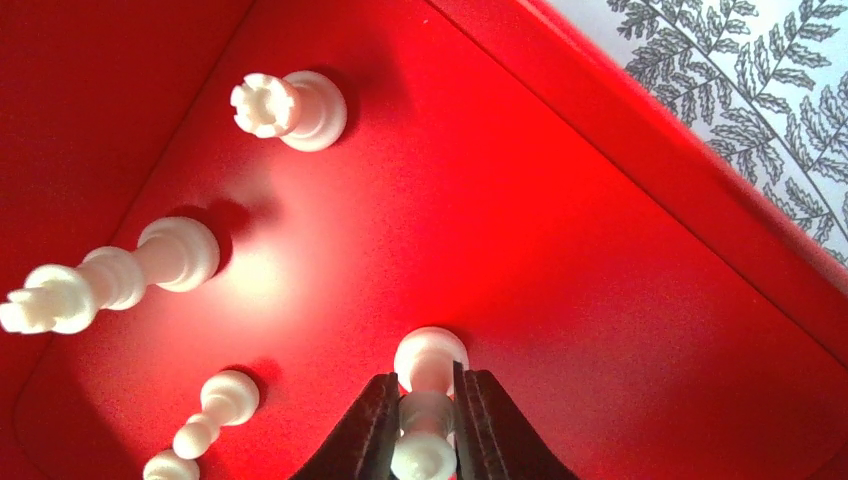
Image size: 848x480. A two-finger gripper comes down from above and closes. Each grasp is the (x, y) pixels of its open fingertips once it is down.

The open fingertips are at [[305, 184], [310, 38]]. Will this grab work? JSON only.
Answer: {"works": true}

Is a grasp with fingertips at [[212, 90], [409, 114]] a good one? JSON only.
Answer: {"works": false, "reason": "blocked"}

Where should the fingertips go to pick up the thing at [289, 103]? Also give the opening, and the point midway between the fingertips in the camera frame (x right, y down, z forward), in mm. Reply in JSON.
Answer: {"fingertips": [[302, 201], [306, 17]], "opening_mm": 39, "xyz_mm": [-27, -29, 95]}

